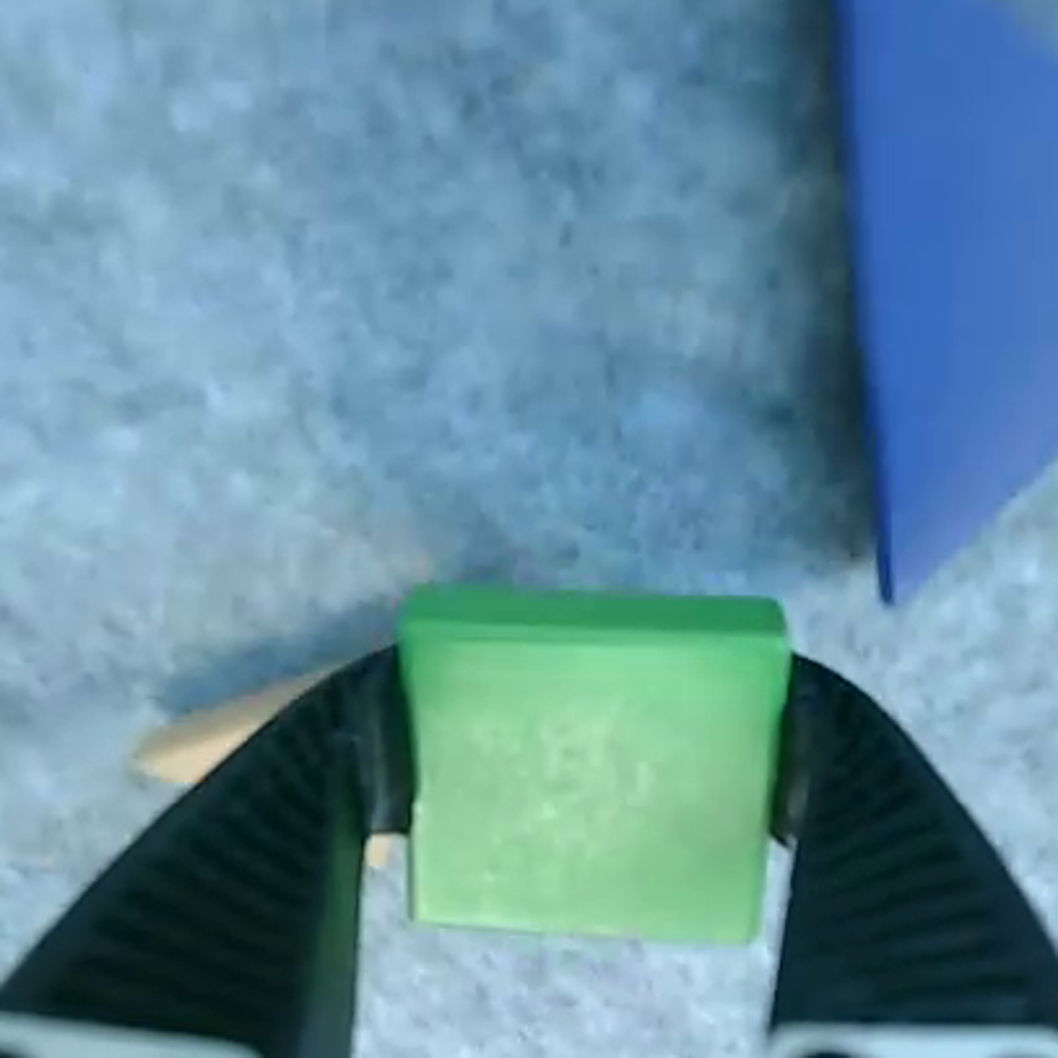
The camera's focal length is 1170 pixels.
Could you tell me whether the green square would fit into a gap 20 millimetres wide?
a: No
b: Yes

a

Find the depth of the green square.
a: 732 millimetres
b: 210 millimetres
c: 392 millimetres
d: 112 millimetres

d

